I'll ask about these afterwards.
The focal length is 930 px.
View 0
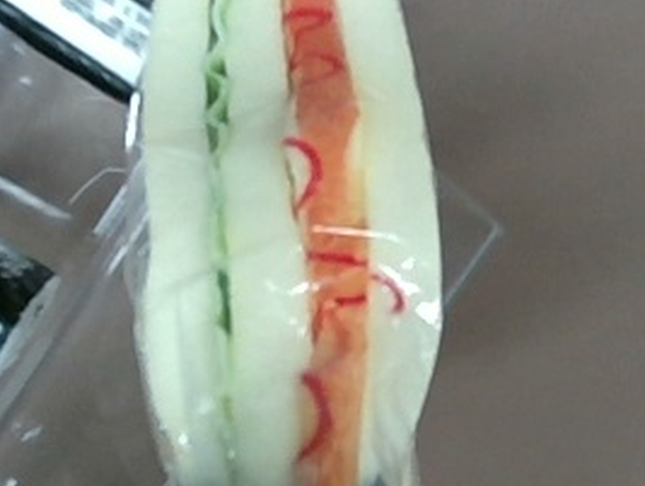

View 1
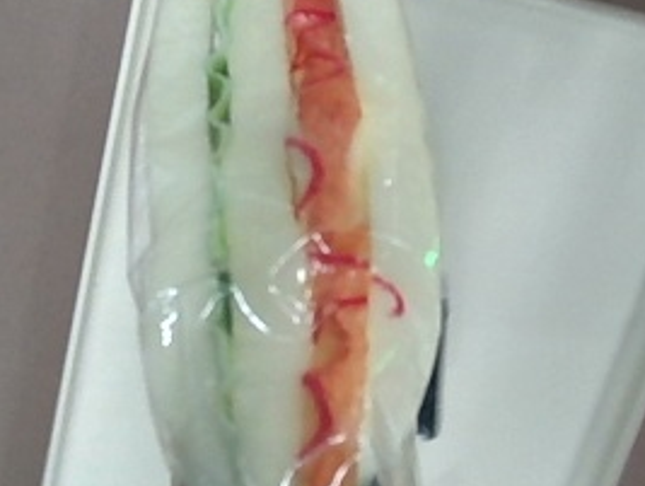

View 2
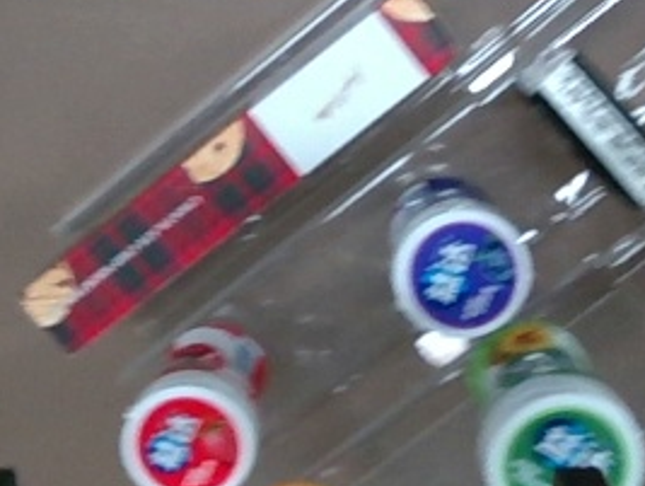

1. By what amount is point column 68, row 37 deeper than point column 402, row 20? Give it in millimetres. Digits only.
120
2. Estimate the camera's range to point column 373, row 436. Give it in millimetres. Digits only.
571
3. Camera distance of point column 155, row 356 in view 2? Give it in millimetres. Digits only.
574
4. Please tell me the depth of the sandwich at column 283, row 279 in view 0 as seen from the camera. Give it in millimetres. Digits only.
141
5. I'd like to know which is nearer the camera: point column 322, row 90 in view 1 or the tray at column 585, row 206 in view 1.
point column 322, row 90 in view 1
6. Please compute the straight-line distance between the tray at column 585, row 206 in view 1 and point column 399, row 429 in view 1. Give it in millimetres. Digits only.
292
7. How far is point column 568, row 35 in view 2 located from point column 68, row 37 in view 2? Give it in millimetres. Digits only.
286
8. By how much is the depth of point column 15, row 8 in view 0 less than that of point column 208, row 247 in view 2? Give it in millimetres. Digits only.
223
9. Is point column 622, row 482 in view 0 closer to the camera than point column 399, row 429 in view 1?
no
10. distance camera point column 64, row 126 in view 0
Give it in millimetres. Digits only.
363
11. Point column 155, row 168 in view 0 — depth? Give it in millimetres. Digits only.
155
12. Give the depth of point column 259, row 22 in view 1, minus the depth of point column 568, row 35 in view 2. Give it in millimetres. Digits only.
-351
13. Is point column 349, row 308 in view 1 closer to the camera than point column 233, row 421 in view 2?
yes
